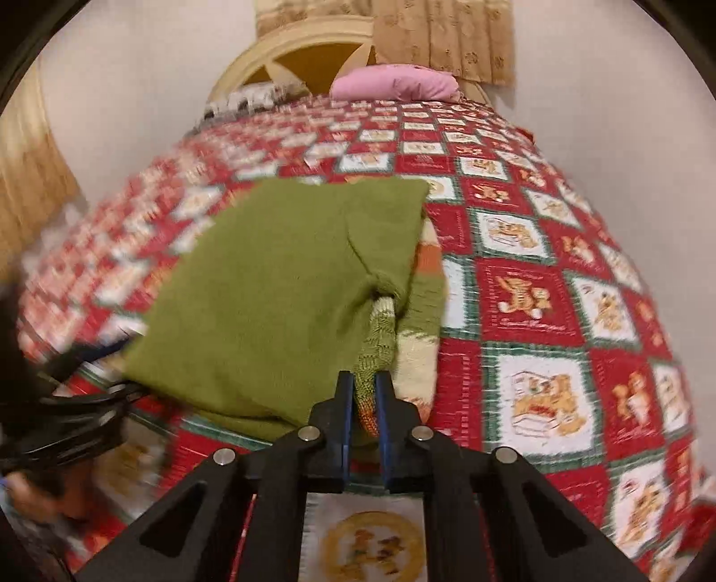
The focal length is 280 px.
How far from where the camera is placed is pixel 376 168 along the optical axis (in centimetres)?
36.8

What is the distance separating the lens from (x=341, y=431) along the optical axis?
3.19 inches

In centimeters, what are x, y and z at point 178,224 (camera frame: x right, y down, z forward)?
(-27.5, -12.7, 33.6)

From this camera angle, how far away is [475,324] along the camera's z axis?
0.179 m

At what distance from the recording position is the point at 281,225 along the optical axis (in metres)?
0.221

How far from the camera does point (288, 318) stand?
162mm

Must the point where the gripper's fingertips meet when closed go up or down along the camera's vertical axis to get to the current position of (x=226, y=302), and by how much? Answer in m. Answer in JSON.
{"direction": "up", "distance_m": 0.040}

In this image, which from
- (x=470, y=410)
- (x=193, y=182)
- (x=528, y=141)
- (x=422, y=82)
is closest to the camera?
(x=470, y=410)

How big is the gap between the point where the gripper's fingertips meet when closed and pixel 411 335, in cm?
4.5

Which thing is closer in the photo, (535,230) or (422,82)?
(535,230)

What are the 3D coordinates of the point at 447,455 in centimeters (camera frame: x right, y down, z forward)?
(2.4, 4.1, 6.6)

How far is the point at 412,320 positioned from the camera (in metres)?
0.165

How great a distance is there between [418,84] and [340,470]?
3.892 feet

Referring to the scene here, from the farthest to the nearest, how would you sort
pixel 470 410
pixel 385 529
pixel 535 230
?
1. pixel 535 230
2. pixel 470 410
3. pixel 385 529

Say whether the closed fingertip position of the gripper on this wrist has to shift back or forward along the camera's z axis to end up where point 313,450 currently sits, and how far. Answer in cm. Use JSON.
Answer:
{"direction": "back", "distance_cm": 5.7}

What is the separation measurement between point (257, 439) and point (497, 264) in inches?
8.95

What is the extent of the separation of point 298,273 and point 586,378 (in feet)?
0.706

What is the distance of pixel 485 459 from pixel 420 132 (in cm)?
61.5

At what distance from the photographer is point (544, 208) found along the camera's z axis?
283 millimetres

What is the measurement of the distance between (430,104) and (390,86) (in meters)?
0.181

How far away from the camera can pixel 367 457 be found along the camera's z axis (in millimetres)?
122

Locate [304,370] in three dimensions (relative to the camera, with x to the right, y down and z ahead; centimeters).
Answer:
(-3.1, 3.4, 14.5)

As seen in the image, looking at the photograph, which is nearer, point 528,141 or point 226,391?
point 226,391

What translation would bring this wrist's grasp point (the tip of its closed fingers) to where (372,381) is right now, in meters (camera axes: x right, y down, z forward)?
(0.004, -0.003, -0.005)

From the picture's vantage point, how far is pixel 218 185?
406 millimetres

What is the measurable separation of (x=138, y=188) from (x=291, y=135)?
50.7 centimetres

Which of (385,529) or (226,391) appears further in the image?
(226,391)
